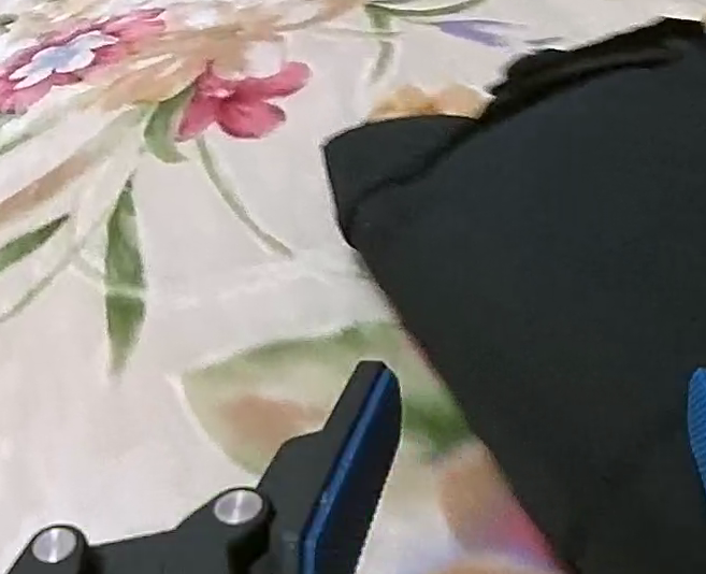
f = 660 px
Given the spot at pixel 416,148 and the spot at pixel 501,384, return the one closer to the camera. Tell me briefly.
The spot at pixel 501,384, it seems.
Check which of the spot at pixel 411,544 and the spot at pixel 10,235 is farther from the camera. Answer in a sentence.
The spot at pixel 10,235 is more distant.
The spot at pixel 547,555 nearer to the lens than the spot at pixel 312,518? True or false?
false
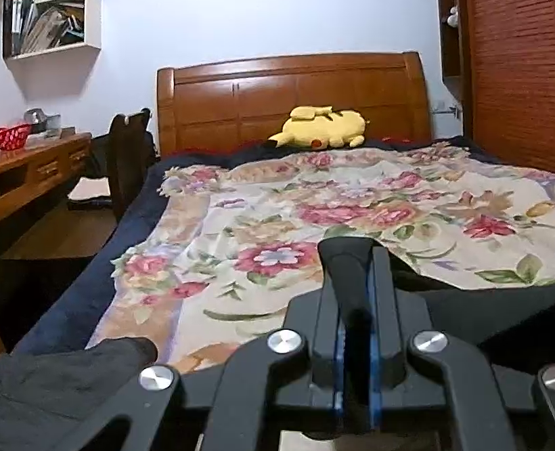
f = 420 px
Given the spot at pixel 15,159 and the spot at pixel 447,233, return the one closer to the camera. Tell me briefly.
The spot at pixel 447,233, it seems.
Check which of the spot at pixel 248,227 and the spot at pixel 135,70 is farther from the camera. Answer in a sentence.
The spot at pixel 135,70 is more distant.
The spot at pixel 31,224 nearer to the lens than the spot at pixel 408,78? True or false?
true
